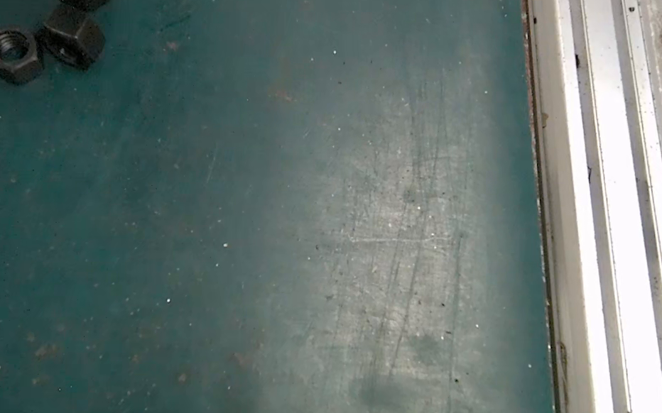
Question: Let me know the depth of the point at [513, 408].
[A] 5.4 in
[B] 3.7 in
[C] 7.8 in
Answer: [C] 7.8 in

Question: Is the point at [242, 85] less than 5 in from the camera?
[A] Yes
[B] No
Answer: [B] No

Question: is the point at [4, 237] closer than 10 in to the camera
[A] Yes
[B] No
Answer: [A] Yes

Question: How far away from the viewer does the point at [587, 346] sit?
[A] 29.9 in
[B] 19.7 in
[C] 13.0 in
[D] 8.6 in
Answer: [D] 8.6 in

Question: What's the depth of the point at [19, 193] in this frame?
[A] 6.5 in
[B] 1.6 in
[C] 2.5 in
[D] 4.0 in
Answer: [A] 6.5 in

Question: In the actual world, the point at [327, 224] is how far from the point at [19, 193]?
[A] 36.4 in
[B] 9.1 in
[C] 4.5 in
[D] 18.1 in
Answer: [C] 4.5 in

